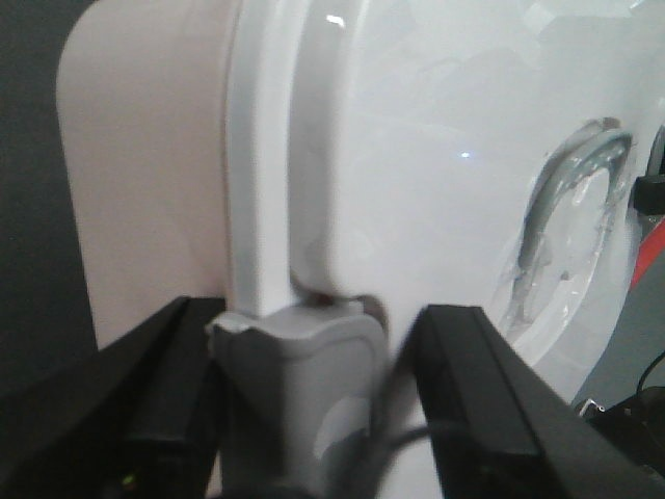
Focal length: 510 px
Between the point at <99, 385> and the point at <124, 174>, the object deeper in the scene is the point at <124, 174>.
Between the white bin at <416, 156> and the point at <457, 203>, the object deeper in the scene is the point at <457, 203>.
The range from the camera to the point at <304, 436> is 90 millimeters.
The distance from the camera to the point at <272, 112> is 80 millimeters.
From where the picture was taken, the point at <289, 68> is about 80 millimeters away.
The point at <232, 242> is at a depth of 88 millimeters.
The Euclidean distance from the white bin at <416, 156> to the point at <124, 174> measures 59 millimeters.
